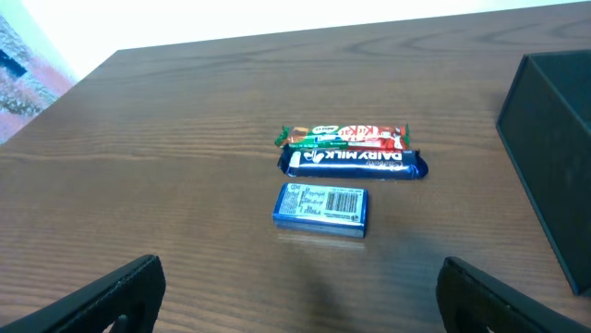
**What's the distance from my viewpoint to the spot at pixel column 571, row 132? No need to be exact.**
~20 cm.

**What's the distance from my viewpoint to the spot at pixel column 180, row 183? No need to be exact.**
~33 cm.

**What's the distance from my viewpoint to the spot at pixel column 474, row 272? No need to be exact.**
~8 cm.

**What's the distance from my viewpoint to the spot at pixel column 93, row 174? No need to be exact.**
~36 cm.

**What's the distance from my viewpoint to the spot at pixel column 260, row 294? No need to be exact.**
~23 cm.

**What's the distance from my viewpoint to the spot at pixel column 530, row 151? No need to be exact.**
~25 cm.

